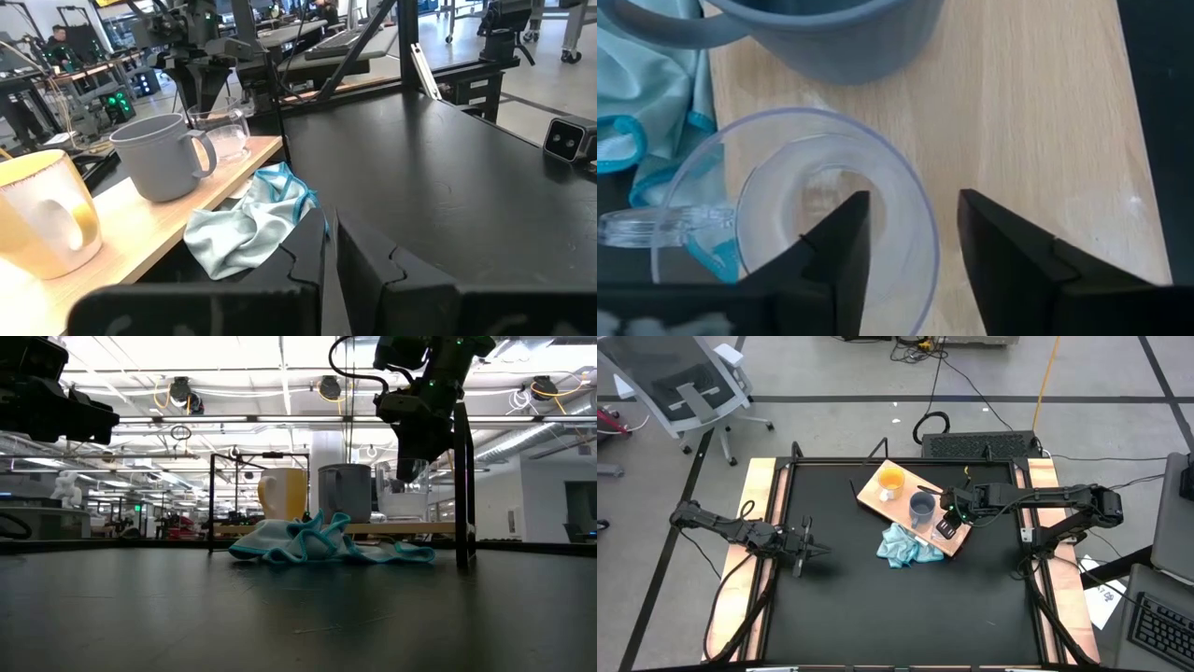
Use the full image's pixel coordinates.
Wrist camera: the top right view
up/down in my cam frame to face the light blue cloth located at (603, 81)
Answer:
Up.
Determine the left-right offset of the light blue cloth located at (603, 81) from the fingertips. Round it.
Answer:
16 cm to the left.
From the fingertips, how far forward (along the gripper axis) is the light blue cloth located at (603, 81)? Round it.
Answer:
10 cm.
